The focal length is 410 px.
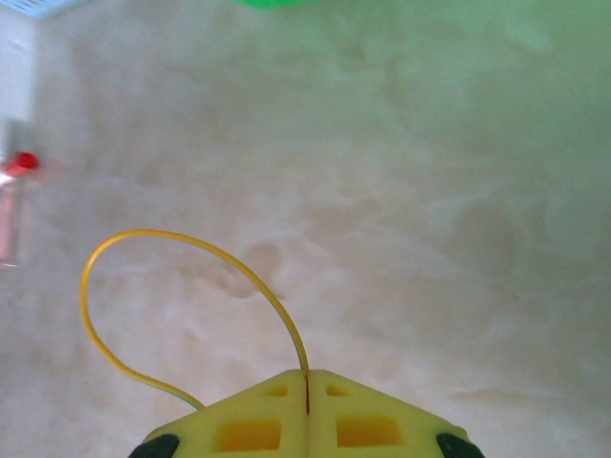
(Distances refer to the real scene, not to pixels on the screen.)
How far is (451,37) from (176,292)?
0.605 ft

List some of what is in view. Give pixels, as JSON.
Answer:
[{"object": "thin yellow cable", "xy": [128, 234]}]

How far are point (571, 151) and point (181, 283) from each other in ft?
0.628

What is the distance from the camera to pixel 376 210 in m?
0.161

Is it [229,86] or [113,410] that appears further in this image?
[113,410]

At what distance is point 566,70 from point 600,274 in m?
0.064

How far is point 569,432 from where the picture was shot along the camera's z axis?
0.114 meters

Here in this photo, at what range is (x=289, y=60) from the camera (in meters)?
0.199

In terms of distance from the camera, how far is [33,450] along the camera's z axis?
311mm

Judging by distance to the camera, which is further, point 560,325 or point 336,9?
point 336,9

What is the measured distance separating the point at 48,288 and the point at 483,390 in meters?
0.337

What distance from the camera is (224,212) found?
213 millimetres

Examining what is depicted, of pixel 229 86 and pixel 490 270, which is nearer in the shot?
pixel 490 270

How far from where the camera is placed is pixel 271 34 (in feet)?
0.686

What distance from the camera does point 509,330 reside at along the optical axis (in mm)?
127

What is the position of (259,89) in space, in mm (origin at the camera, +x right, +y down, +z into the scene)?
(-24, -72, 210)

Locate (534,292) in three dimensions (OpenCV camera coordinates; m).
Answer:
(0.071, 0.020, 0.124)

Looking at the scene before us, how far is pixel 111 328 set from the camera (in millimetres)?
265
